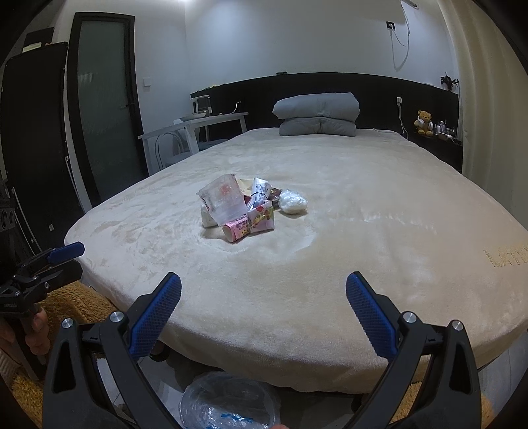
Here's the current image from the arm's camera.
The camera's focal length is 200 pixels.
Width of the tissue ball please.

0.062 metres

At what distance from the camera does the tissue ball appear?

0.390 metres

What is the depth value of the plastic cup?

0.335 metres

